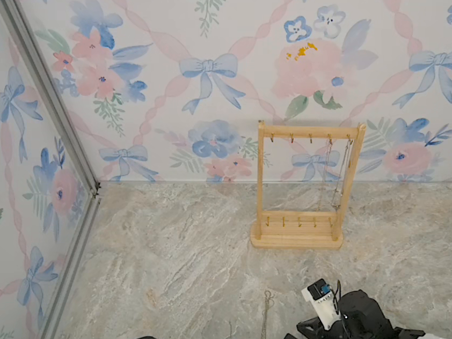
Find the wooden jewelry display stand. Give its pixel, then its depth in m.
(274, 229), 1.113 m
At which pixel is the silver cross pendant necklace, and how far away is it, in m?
(327, 162), 1.243 m
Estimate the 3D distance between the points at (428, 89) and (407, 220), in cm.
35.4
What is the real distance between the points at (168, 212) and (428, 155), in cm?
78.5
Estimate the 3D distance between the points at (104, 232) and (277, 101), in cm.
59.7
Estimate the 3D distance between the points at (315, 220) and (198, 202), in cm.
35.9
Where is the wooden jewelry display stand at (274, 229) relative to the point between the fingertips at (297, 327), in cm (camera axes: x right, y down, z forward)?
-4.4, -21.2, 24.0
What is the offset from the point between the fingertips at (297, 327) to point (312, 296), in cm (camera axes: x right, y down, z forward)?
2.1, -8.3, -8.3
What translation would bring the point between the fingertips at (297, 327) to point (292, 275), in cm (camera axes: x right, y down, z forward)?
0.2, -9.4, 15.7
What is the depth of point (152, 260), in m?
1.063
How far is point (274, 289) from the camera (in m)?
1.007
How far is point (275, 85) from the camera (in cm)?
102.1
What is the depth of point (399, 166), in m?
1.229
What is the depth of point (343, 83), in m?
1.014
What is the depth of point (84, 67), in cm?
97.3
